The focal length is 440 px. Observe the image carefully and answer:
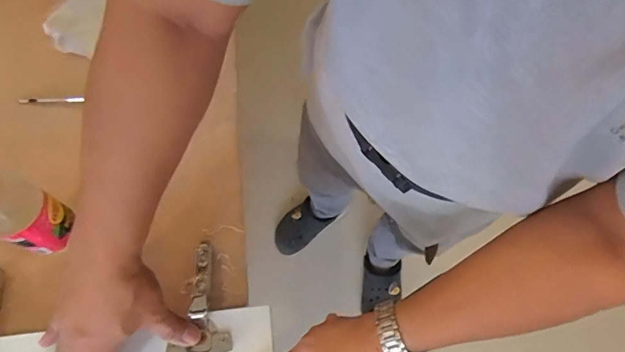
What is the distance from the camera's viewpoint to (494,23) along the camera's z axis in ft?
0.725

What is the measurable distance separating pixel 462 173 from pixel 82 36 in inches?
22.79

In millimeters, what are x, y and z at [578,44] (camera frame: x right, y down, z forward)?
(125, -61, 195)

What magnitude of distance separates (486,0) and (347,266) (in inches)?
43.21

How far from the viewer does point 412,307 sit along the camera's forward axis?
1.247ft

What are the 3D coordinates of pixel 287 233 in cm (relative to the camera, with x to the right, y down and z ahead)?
(-6.8, 16.4, 127.0)

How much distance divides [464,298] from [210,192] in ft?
1.053

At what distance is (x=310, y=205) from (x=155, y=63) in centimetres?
100.0

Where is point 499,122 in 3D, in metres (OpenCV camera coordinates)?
(0.115, -0.033, 0.262)

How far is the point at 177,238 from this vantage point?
0.525m

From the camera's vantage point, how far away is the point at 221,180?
544 millimetres

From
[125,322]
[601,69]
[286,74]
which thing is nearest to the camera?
[601,69]

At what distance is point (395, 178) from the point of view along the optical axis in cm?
38.6

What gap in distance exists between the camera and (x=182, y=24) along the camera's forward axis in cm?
28.4

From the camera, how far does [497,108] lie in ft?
0.844

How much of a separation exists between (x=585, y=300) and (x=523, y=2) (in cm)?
22.5

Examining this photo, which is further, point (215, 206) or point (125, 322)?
point (215, 206)

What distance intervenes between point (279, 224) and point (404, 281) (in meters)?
0.391

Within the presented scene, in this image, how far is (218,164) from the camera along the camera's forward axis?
1.804 feet

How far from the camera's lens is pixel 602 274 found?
0.989 ft

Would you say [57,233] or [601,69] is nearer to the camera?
[601,69]

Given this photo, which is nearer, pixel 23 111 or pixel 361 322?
pixel 361 322

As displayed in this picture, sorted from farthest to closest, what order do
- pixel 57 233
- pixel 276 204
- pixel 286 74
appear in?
1. pixel 276 204
2. pixel 286 74
3. pixel 57 233
